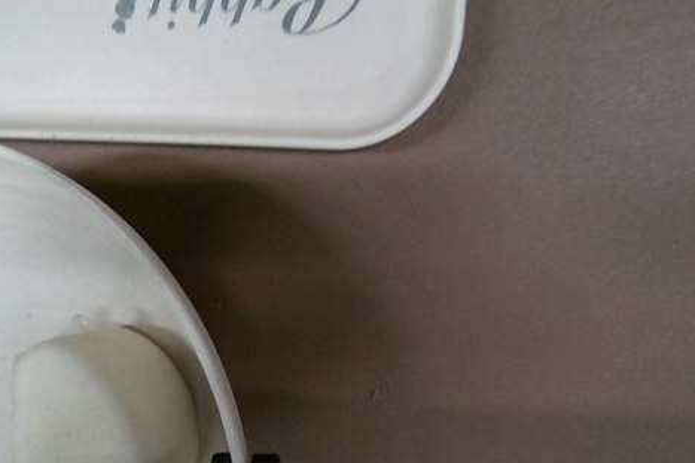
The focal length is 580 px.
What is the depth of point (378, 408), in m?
0.204
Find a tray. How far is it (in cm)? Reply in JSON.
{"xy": [27, 51], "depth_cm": 20.9}
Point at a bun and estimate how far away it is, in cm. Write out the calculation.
Pixel: (103, 423)
Edges: (12, 439), (198, 439)
Size in the image = 198 - 12 = 186 px
Actual size ≈ 5.3 cm
Depth = focal length · actual size / size in the image = 580 · 5.3 / 186 = 16.5 cm
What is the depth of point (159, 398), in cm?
16.9
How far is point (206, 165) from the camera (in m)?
0.203
